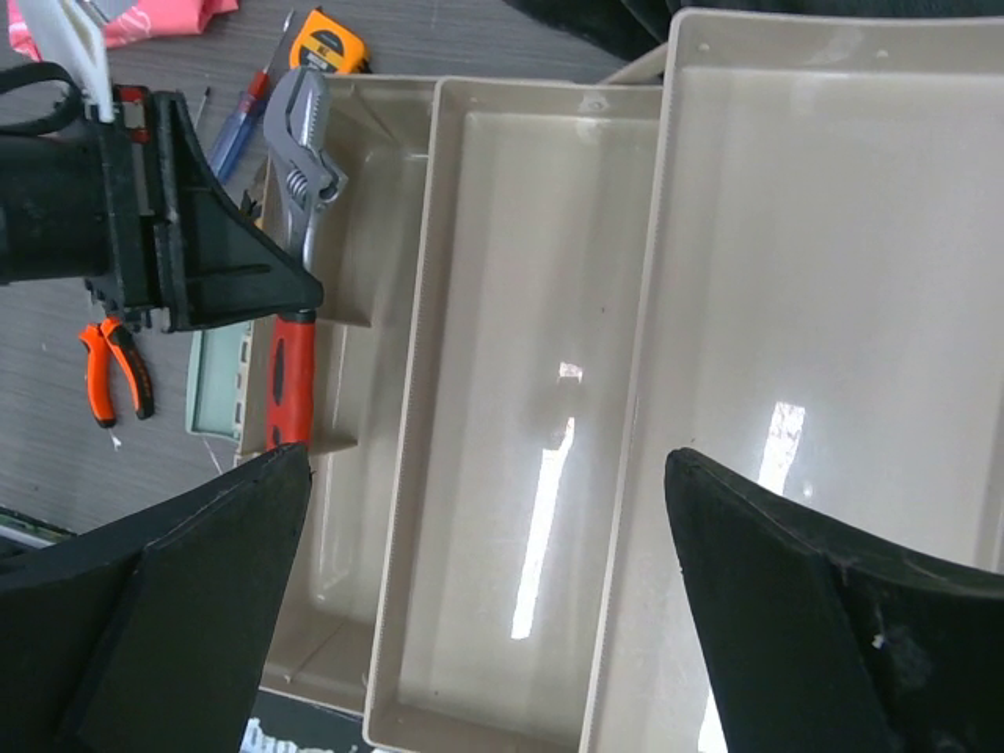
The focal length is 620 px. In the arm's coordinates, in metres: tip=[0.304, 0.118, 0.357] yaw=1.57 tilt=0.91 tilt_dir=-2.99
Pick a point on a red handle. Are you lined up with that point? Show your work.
Red handle: pixel (291, 375)
Going straight down, the gripper lands at: (563, 421)
Gap right in the image ~ -0.148 m
Gap up in the image ~ 0.027 m
Image right, in the arm's axes = (cos(yaw), sin(yaw)) = (cos(1.57), sin(1.57)) = (0.001, 1.000)
Image up, in the arm's axes = (-sin(yaw), cos(yaw)) = (-1.000, 0.001)
Move = gap right * image right + gap up * image up = -0.148 * (0.001, 1.000) + 0.027 * (-1.000, 0.001) = (-0.027, -0.148) m
Goal = tip + move = (0.304, 0.118) + (-0.027, -0.148) = (0.277, -0.030) m
Length of the move = sqrt((-0.027)**2 + (-0.148)**2) = 0.150 m
Lined up (within 0.02 m)? 0.150 >= 0.02, so no
